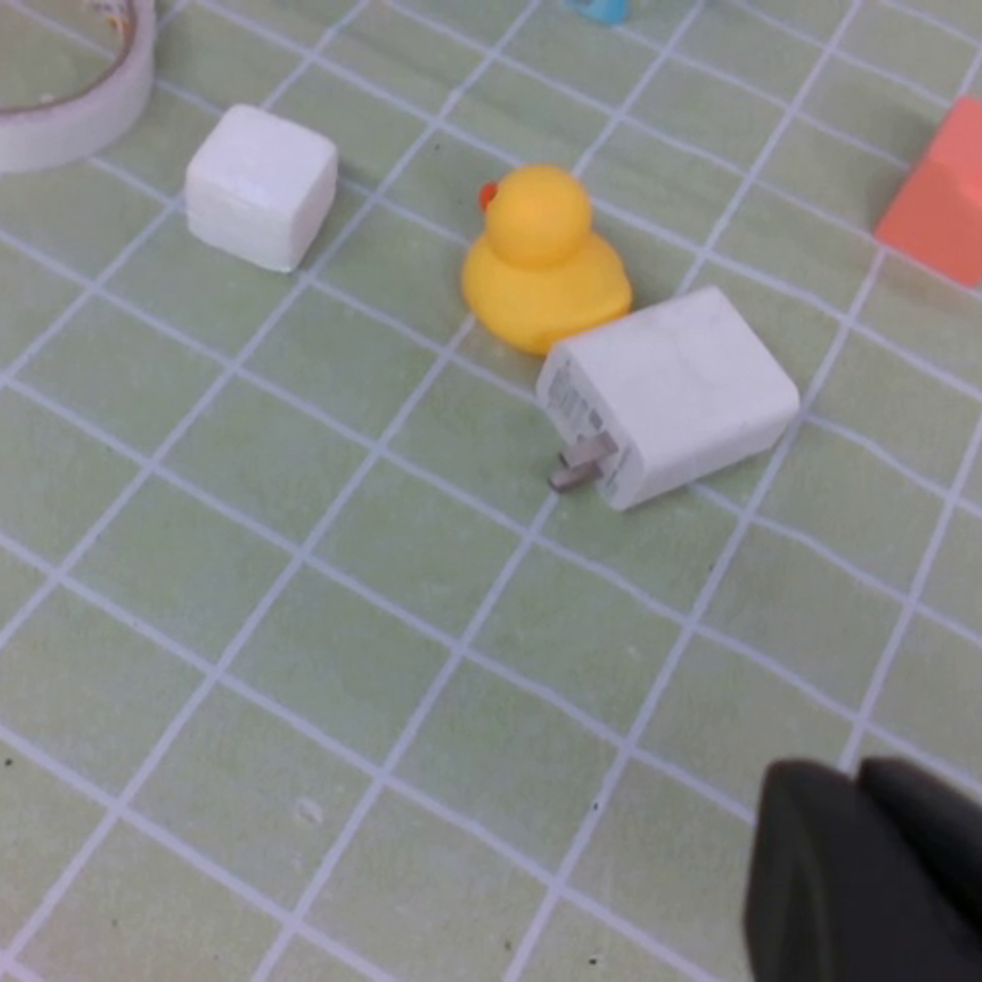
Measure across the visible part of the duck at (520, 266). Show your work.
Actual size: about 4.1 cm
Endpoints: (465, 295), (591, 231)
Size in the image = sqrt((591 - 465)^2 + (295 - 231)^2) = 141 px
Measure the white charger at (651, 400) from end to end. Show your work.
Actual size: about 6.2 cm
Endpoints: (563, 438), (768, 351)
Size in the image = sqrt((768 - 563)^2 + (438 - 351)^2) = 223 px
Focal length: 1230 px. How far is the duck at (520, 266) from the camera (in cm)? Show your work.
Depth = focal length * actual size / size in the image = 1230 * 4.1 / 141 = 35.8 cm
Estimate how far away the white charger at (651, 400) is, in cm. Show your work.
Depth = focal length * actual size / size in the image = 1230 * 6.2 / 223 = 34.2 cm
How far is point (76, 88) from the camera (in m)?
0.414
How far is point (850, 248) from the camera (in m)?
0.419
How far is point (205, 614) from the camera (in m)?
0.327
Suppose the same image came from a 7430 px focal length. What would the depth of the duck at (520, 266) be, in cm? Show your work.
Depth = focal length * actual size / size in the image = 7430 * 4.1 / 141 = 216.0 cm
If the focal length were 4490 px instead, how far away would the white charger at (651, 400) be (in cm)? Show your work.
Depth = focal length * actual size / size in the image = 4490 * 6.2 / 223 = 124.8 cm
